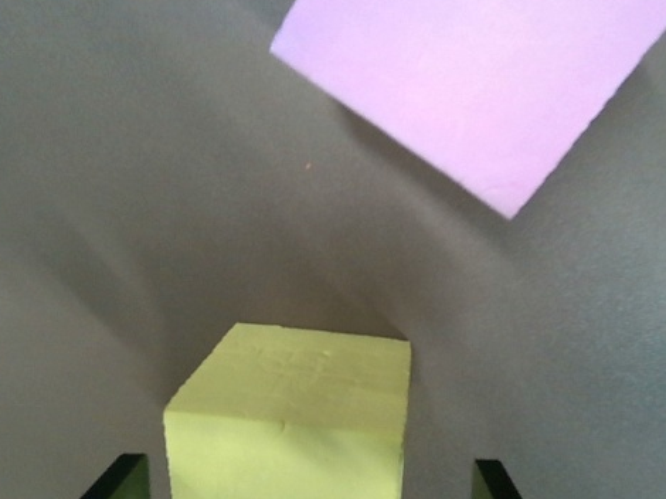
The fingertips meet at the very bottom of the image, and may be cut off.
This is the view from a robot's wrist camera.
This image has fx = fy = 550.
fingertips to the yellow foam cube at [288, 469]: 0.027 m.
